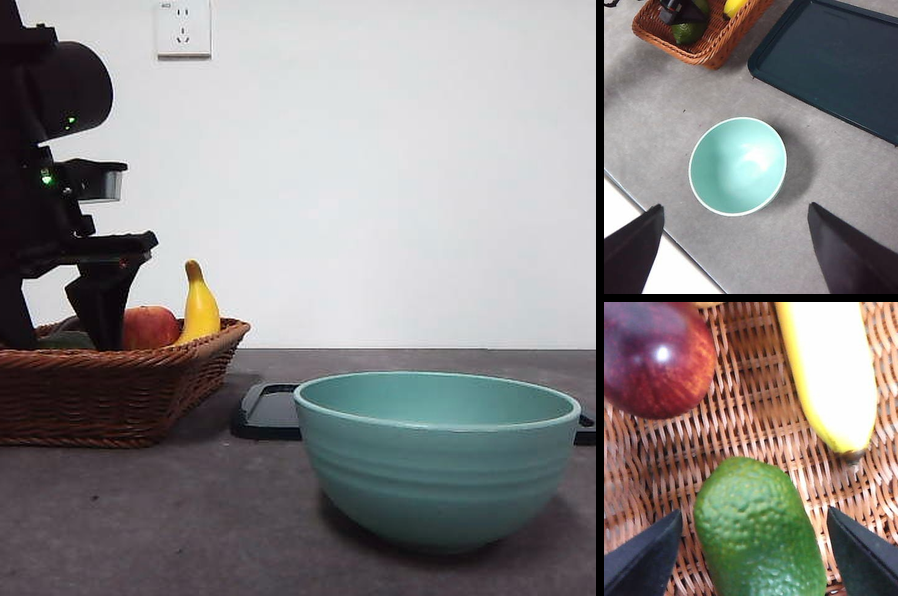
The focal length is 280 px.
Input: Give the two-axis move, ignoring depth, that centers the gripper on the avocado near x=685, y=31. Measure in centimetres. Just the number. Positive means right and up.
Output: [-8.1, 8.2]
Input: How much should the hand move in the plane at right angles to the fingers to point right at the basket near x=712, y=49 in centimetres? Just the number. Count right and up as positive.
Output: [-3.2, 5.9]
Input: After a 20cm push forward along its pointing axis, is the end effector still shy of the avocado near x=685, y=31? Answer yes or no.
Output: yes
